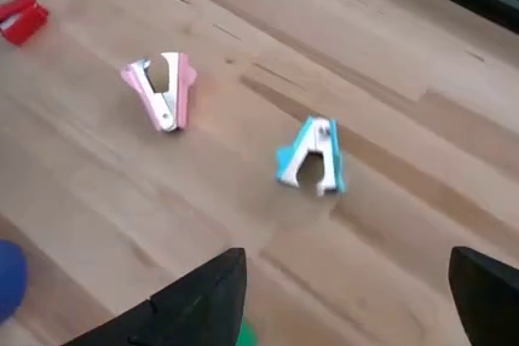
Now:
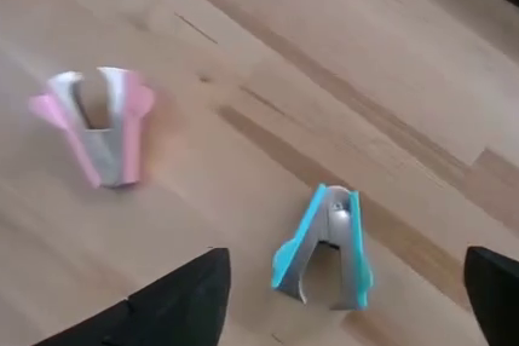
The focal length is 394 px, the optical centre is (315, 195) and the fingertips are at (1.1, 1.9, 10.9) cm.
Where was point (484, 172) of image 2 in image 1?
[427, 105]
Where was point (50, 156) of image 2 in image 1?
[124, 116]
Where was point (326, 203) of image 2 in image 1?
[313, 128]
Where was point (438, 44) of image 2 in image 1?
[390, 26]
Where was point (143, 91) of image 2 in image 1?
[189, 69]
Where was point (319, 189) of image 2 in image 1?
[308, 120]
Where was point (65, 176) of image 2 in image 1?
[137, 128]
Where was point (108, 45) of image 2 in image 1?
[165, 43]
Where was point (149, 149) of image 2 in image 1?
[192, 107]
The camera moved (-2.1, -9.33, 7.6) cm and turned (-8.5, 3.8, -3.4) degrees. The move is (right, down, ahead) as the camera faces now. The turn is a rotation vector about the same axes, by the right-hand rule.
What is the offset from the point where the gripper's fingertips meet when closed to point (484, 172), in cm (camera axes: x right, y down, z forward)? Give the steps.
Match in image 1: (427, 105)
Lens distortion: small
With the camera's turn undone = (427, 105) rotated by (8.5, -3.8, 3.4) degrees = (411, 49)
Disparity in y = 49 - 172 = -123 px
Pixels from centre = 49 - 195 = -146 px
Depth = (focal length * move down - pixels from centre * move ahead) / disparity = (394 * (-9.33) - (-146) * 7.6) / (-123) = (-3676.02 - (-1109.6)) / (-123) = -2566.42 / (-123) = 20.9 cm
Right of the camera = (x - centre x) * depth / focal length = (484 - 315) * 20.9 / 394 = 9.0 cm
Down from the camera = (y - centre y) * depth / focal length = (172 - 195) * 20.9 / 394 = -1.2 cm
From the fingertips = (right, down, depth) - fingertips = (9.0, -1.2, 20.9) - (1.1, 1.9, 10.9) = (7.9, -3.1, 10.0) cm
Between the fingers? no
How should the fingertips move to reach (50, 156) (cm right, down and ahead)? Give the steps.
Match in image 1: (124, 116)
Lens distortion: small
With the camera's turn undone = (124, 116) rotated by (8.5, -3.8, 3.4) degrees = (88, 36)
Disparity in y = 36 - 156 = -120 px
Pixels from centre = 36 - 195 = -159 px
Depth = (focal length * move down - pixels from centre * move ahead) / disparity = (394 * (-9.33) - (-159) * 7.6) / (-120) = (-3676.02 - (-1208.4)) / (-120) = -2467.62 / (-120) = 20.6 cm
Right of the camera ≈ -14.1 cm
Down from the camera ≈ -2.1 cm
From the fingertips = (right, down, depth) - fingertips = (-14.1, -2.1, 20.6) - (1.1, 1.9, 10.9) = (-15.2, -4.0, 9.7) cm
Between the fingers? no
